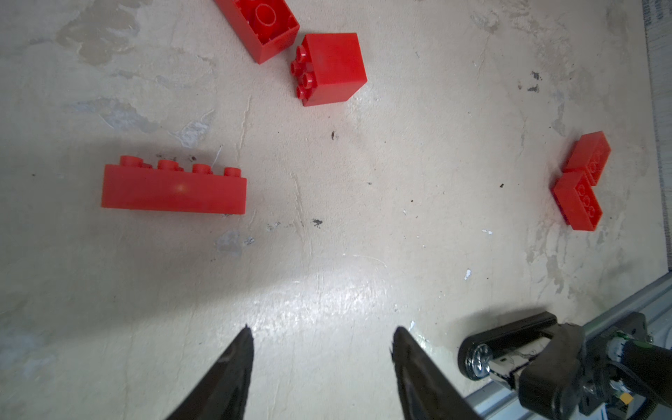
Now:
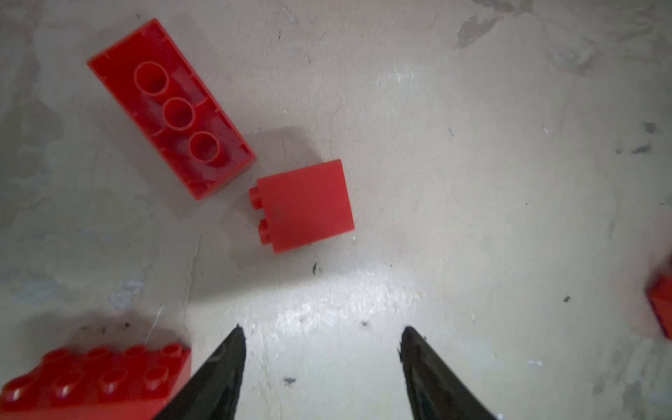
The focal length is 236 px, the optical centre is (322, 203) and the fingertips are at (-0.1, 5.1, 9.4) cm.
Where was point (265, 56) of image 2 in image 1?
out of view
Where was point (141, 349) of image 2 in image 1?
[209, 168]
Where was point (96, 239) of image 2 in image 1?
[172, 86]
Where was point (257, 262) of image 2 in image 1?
[292, 123]
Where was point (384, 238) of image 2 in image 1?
[379, 121]
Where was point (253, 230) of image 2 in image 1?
[290, 97]
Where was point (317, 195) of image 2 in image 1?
[344, 53]
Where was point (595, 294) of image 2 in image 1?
[519, 185]
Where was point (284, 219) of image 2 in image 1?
[325, 66]
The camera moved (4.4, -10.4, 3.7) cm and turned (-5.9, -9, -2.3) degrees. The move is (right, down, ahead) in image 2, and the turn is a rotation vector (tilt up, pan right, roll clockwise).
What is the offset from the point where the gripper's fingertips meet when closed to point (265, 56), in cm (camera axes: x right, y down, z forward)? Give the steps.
Same point in image 1: out of view, so can't triangulate
Depth by eye ≈ 12.6 cm
Right of the camera ≈ -3.1 cm
Down from the camera ≈ -7.3 cm
Offset = (right, down, depth) − fingertips = (-3.1, -7.3, 12.6) − (-0.1, 5.1, 9.4) = (-3.0, -12.4, 3.2) cm
Between the fingers? no
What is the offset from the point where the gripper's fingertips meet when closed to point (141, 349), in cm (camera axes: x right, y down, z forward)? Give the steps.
Same point in image 1: (209, 168)
Lens distortion: small
Without the rotation = (209, 168) rotated by (5.9, 9, 2.3) degrees = (252, 142)
Shift in y = 142 − 349 = -207 px
Pixels from centre = 142 − 203 = -61 px
Depth = (focal length × move down − pixels from centre × move ahead) / shift = (236 × (-10.4) − (-61) × 3.7) / (-207) = (-2454.4 − (-225.7)) / (-207) = -2228.7 / (-207) = 10.8 cm
Right of the camera ≈ -8.3 cm
Down from the camera ≈ 6.4 cm
Offset = (right, down, depth) − fingertips = (-8.3, 6.4, 10.8) − (-0.1, 5.1, 9.4) = (-8.2, 1.3, 1.4) cm
Between the fingers? no
